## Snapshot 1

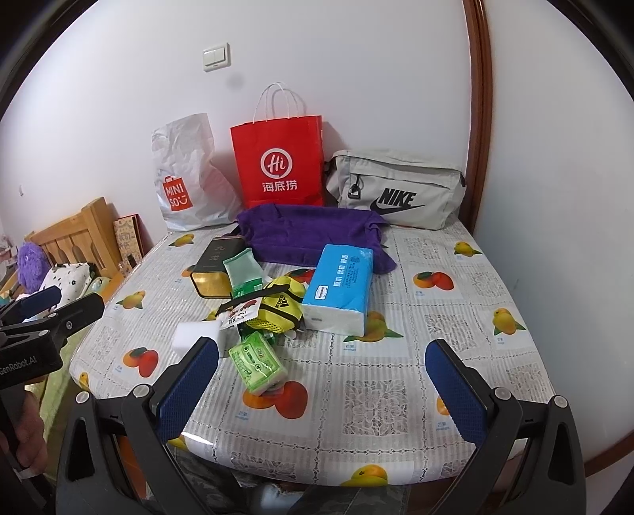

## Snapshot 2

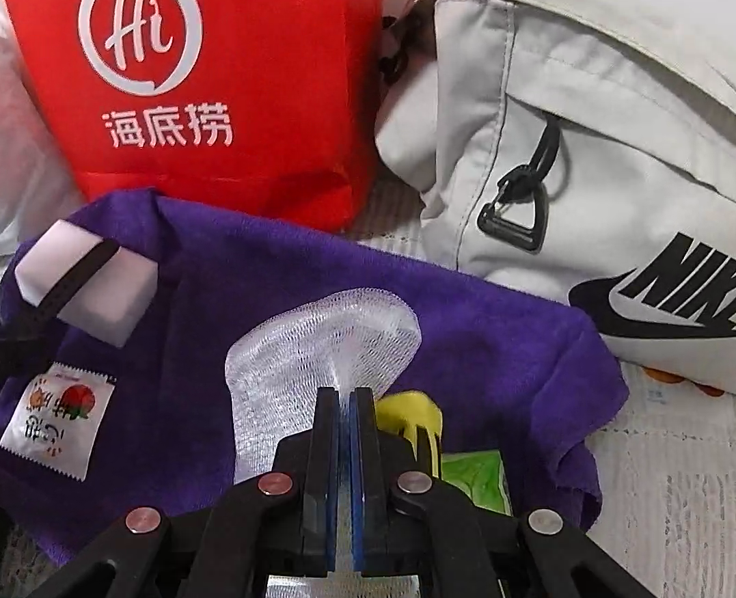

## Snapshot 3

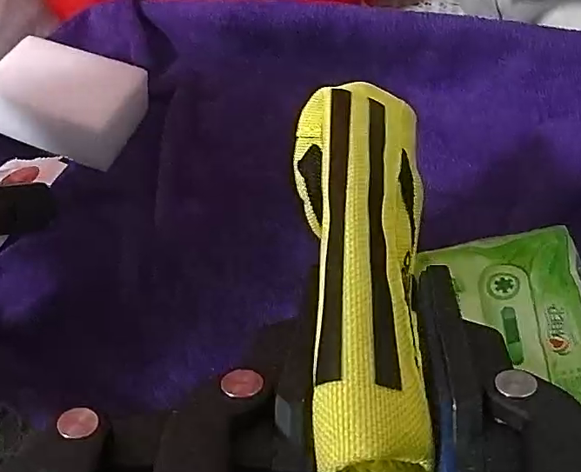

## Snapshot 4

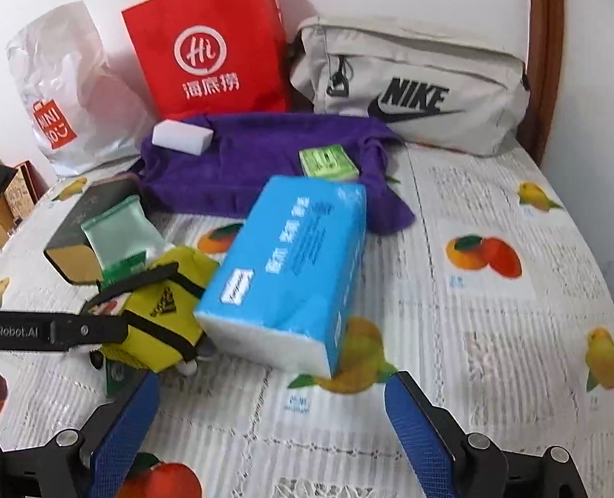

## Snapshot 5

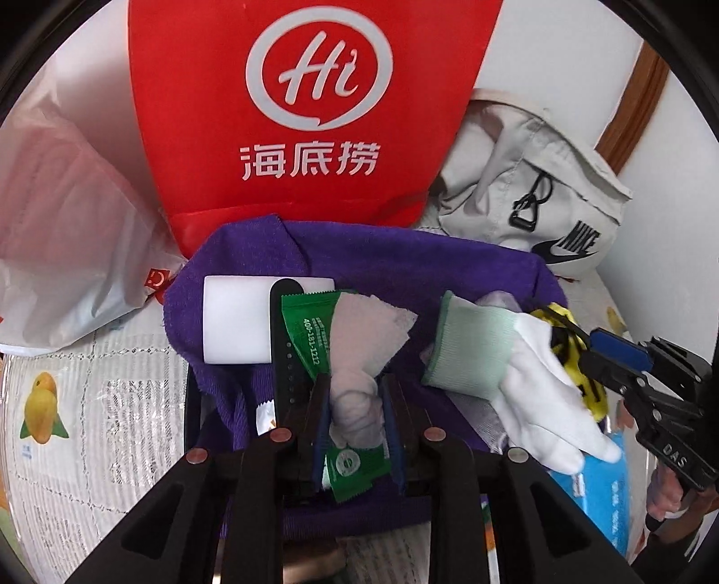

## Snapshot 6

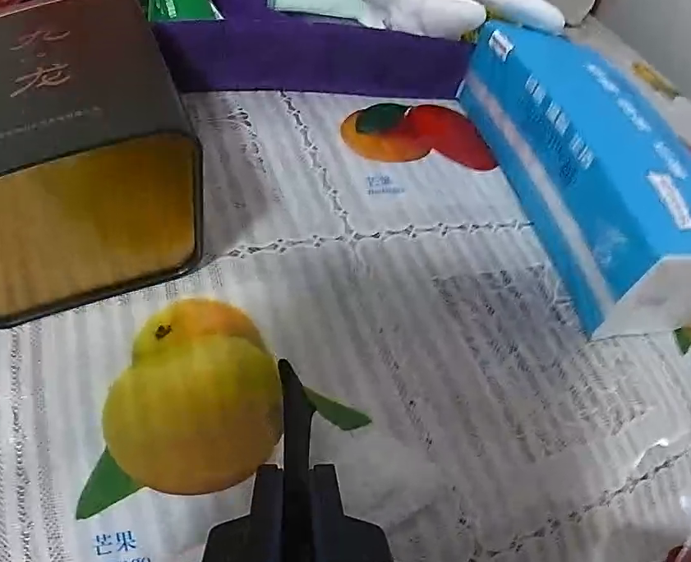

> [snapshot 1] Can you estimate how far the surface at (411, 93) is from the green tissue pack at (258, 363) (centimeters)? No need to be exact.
They're about 77 centimeters apart.
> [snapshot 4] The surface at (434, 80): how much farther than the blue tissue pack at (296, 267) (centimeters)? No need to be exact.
Around 17 centimeters deeper.
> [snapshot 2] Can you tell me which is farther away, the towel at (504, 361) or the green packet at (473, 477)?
The towel is further away.
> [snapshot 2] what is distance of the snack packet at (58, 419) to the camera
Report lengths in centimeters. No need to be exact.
18 centimeters from the camera.
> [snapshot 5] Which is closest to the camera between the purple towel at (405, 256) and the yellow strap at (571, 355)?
The yellow strap is nearer.
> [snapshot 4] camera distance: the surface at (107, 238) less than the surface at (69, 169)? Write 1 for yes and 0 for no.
1
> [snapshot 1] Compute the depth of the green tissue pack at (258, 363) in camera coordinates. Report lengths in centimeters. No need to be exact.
I'd estimate 28 centimeters.
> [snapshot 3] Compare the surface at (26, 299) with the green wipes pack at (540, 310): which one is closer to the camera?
Should be the green wipes pack at (540, 310).
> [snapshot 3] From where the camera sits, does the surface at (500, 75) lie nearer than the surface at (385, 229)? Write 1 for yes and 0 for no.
0
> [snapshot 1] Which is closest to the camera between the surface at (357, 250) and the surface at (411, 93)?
The surface at (357, 250) is closest.
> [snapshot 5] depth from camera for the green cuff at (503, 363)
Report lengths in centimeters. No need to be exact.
It's roughly 17 centimeters from the lens.
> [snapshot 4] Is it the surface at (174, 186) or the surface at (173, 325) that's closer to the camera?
That's the surface at (173, 325).
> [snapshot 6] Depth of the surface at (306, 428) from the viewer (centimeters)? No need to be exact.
14 centimeters or so.
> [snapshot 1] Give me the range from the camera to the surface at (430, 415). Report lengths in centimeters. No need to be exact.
About 24 centimeters from the camera.
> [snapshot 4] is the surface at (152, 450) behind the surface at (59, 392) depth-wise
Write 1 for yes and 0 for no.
0
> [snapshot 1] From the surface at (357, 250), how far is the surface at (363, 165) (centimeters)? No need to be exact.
It's about 27 centimeters.
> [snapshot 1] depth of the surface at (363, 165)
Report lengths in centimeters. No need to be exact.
Estimated at 56 centimeters.
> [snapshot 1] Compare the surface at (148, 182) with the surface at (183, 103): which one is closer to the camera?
I'd say the surface at (183, 103).
